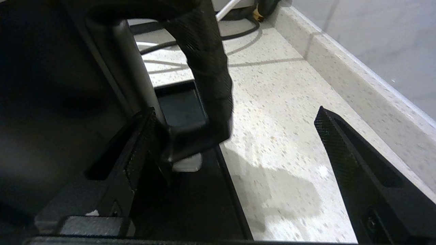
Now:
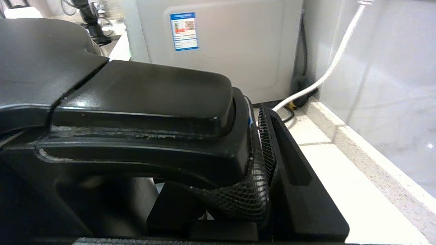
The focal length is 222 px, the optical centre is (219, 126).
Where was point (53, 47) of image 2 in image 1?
out of view
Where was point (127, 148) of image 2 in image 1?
out of view
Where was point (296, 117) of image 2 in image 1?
[262, 30]
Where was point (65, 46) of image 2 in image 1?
out of view
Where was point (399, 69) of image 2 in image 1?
out of view
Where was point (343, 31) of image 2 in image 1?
out of view
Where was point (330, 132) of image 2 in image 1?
[302, 45]
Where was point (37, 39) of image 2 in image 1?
out of view
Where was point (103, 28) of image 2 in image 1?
out of view
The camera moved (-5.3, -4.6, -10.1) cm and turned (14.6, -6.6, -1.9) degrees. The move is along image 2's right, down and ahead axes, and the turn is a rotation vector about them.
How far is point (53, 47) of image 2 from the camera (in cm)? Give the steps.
In image 1: out of view, so can't triangulate
Depth by eye ≈ 7.5 cm
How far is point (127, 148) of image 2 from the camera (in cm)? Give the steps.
In image 1: out of view, so can't triangulate
Depth by eye ≈ 5.3 cm
